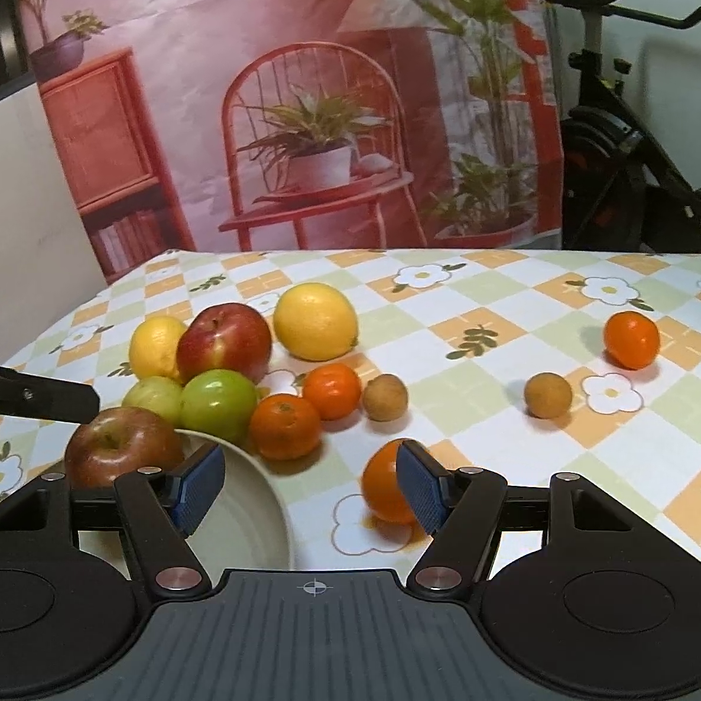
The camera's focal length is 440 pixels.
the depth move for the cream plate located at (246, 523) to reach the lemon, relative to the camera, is farther
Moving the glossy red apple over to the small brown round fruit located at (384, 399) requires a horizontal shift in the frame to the right.
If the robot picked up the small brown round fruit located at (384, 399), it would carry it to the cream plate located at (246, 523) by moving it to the left in the frame.
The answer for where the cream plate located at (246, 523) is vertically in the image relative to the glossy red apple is down.
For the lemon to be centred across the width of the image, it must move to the right.
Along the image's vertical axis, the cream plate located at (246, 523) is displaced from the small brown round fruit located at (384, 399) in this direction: down.
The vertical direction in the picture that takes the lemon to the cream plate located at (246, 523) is down.
